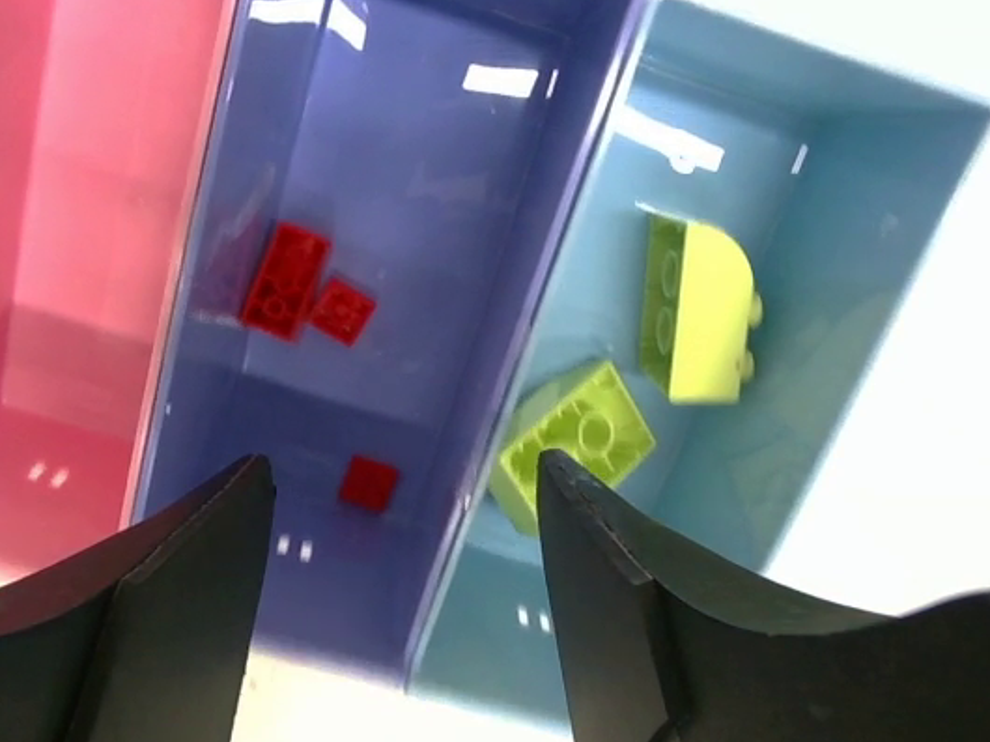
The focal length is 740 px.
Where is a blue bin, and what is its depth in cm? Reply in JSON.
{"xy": [423, 70], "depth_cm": 20.5}
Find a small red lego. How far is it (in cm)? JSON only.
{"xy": [370, 481], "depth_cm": 24.1}
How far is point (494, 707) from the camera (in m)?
0.180
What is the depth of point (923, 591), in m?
0.253
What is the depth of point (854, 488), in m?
0.243
